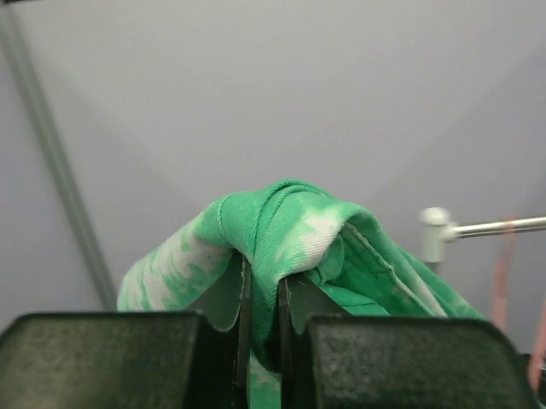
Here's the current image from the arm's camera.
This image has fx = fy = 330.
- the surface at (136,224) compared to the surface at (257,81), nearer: The surface at (257,81).
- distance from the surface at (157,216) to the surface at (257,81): 34.6 cm.
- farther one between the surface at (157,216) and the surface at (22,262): The surface at (157,216).
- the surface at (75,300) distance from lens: 66.6 cm.
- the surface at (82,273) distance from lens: 69.4 cm.
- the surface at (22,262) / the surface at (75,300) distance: 15.2 cm.
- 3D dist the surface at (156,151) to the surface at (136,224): 17.0 cm.
